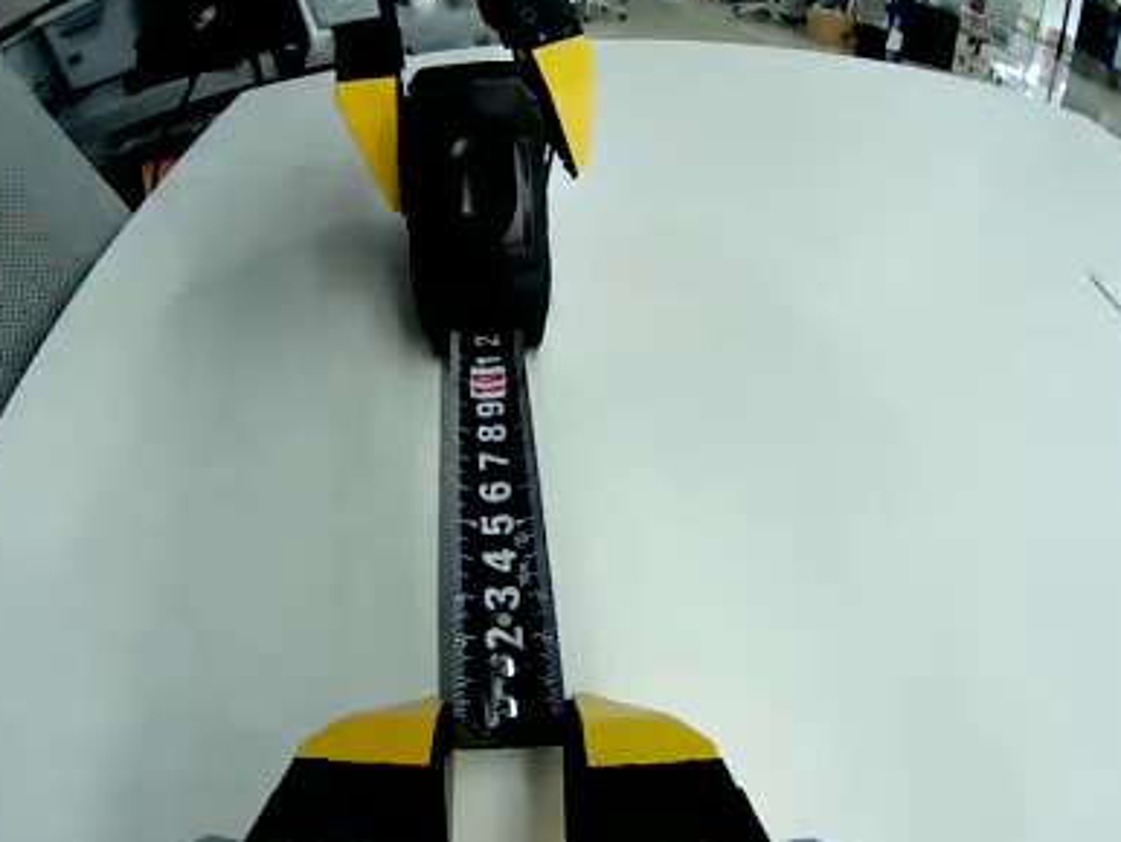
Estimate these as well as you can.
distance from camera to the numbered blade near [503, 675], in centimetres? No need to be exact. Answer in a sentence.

Along the camera's viewing axis, the numbered blade near [503, 675] is 12 centimetres out.

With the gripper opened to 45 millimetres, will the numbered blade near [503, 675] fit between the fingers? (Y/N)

Y

